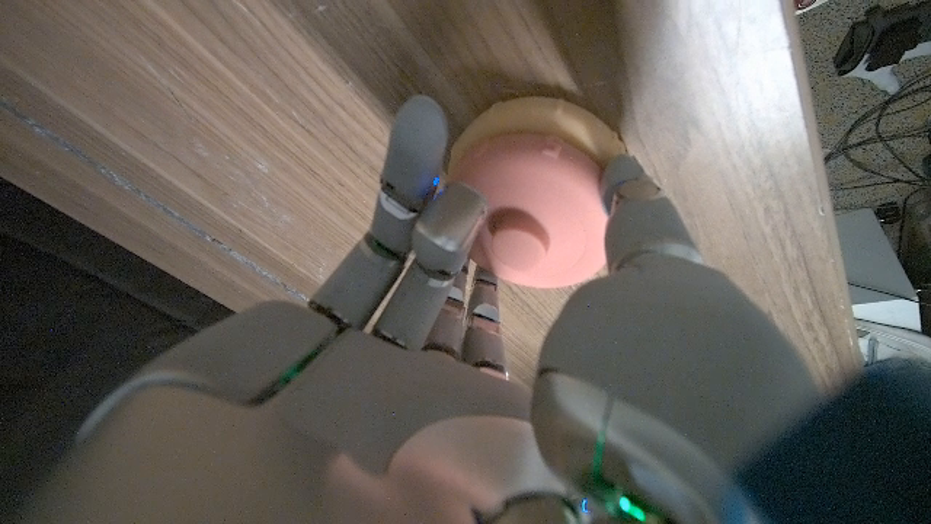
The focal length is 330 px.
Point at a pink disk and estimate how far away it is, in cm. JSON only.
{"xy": [534, 176], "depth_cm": 12.2}
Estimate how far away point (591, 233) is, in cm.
13.0
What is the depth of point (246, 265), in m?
0.396
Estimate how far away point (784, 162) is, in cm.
12.9
